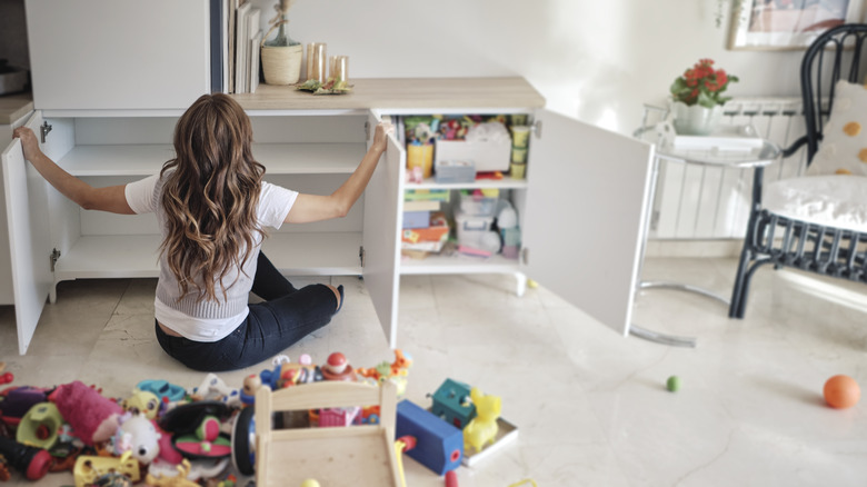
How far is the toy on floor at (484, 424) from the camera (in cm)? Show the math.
Edge pixels: (487, 394), (475, 453)
True size ~ 14.9 cm
Size in the image = sqrt((487 - 475)**2 + (453 - 394)**2) = 60 px
Focal length ~ 860 px
Distance = focal length * true size / size in the image = 860 * 14.9 / 60 = 213.6 cm
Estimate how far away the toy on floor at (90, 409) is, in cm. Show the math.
Edge pixels: (56, 387), (114, 433)
True size ~ 17.2 cm
Size in the image = sqrt((114 - 56)**2 + (433 - 387)**2) = 74 px
Distance = focal length * true size / size in the image = 860 * 17.2 / 74 = 199.9 cm
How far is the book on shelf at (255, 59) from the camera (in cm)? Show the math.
Edge pixels: (255, 35), (254, 92)
True size ~ 18.4 cm
Size in the image = sqrt((255 - 254)**2 + (92 - 35)**2) = 57 px
Distance = focal length * true size / size in the image = 860 * 18.4 / 57 = 277.6 cm
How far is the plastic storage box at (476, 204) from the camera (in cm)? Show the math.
Edge pixels: (459, 203), (497, 208)
True size ~ 13.6 cm
Size in the image = sqrt((497 - 459)**2 + (208 - 203)**2) = 38 px
Distance = focal length * true size / size in the image = 860 * 13.6 / 38 = 307.8 cm
